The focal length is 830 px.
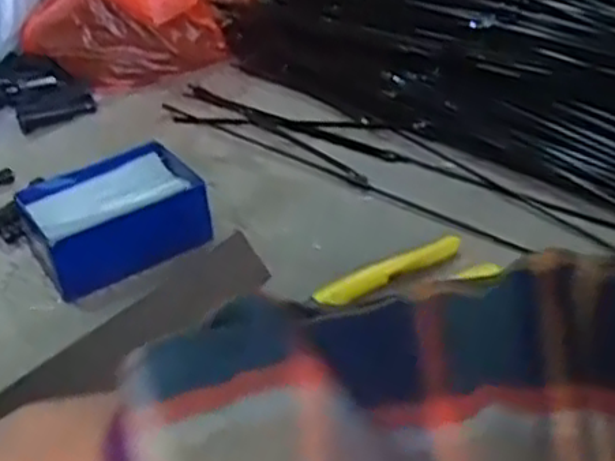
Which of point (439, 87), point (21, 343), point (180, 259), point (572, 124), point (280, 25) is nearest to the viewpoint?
point (21, 343)

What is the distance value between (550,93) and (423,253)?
20.9 cm

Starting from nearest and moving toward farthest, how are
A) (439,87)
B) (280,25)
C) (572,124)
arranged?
(572,124) → (439,87) → (280,25)

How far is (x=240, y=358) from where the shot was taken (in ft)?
0.961

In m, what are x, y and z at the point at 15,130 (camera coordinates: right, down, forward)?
(-0.266, -0.091, 0.743)

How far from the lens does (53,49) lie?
2.589 ft

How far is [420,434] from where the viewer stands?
0.935ft

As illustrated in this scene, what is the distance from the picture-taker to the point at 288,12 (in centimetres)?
78.8

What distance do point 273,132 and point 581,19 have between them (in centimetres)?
26.1

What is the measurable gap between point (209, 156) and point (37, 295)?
197 mm

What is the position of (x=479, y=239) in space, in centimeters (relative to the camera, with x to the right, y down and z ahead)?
(11.0, 0.6, 53.6)

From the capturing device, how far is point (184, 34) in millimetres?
817

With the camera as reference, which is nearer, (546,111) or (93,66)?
(546,111)

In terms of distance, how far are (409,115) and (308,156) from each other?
0.287 feet

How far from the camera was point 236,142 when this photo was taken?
0.679m

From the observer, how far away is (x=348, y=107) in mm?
704

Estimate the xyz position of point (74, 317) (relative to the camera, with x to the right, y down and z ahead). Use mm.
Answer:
(-145, 54, 509)

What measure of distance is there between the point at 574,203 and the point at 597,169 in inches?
1.24

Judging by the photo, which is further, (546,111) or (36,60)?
(36,60)

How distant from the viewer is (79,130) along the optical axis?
740mm

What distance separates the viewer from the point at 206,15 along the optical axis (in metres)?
0.833

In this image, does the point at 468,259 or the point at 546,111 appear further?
the point at 546,111

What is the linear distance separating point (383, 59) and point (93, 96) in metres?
0.285
